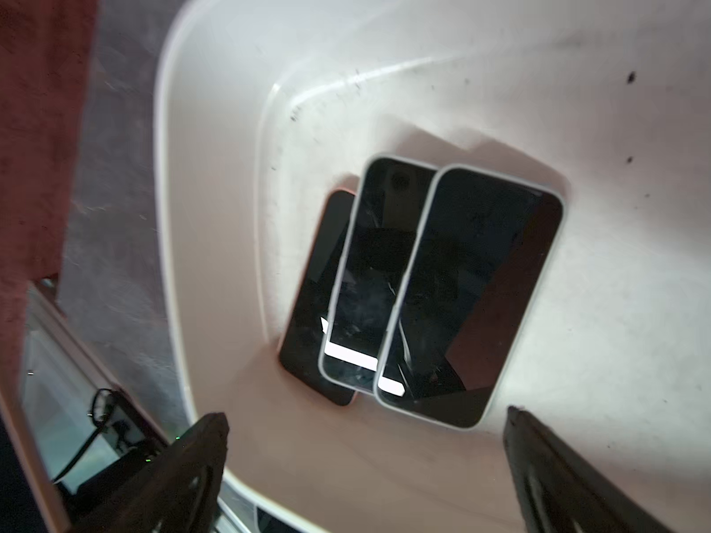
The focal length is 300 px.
i need the depth for the top phone at 472,296
[metres]
about 0.183 m
Estimate the depth separation of the spot at pixel 34,369 relative to the spot at pixel 359,314. [metres]
about 0.287 m
Need to know the nearer one: the spot at pixel 665,141 or the spot at pixel 290,269.
the spot at pixel 665,141
Distance from the top phone at 472,296 to the spot at pixel 284,169, in metres?
about 0.171 m
the depth at the spot at pixel 284,169, in metres?
about 0.245 m
Report the depth value at the spot at pixel 151,504. [metres]
about 0.066 m
Estimate the camera's range to the spot at pixel 483,53. [metres]
about 0.175 m
What is the true 3D distance from the spot at pixel 290,269 to the spot at pixel 151,504, in metres?
about 0.198 m
